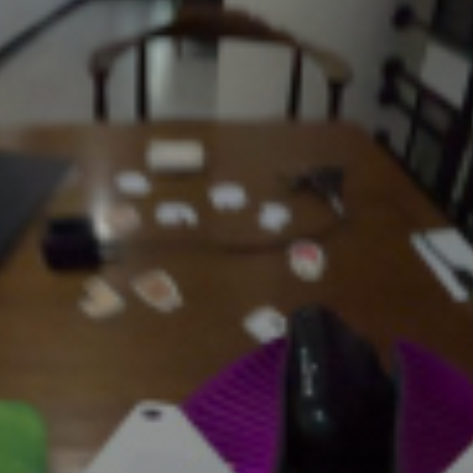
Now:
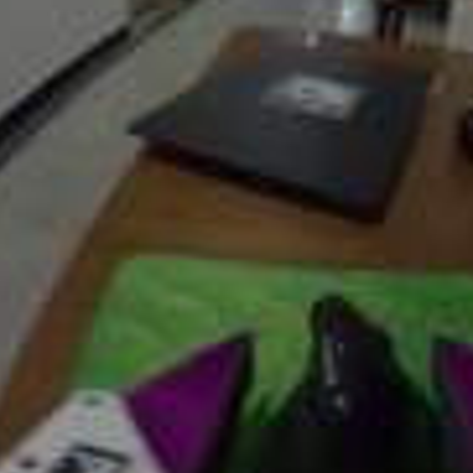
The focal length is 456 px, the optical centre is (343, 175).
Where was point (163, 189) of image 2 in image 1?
out of view
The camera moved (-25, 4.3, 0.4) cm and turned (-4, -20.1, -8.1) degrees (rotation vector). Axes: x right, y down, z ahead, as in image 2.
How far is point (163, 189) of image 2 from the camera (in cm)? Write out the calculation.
Same point in image 1: out of view, so can't triangulate
Estimated depth ≈ 32.7 cm
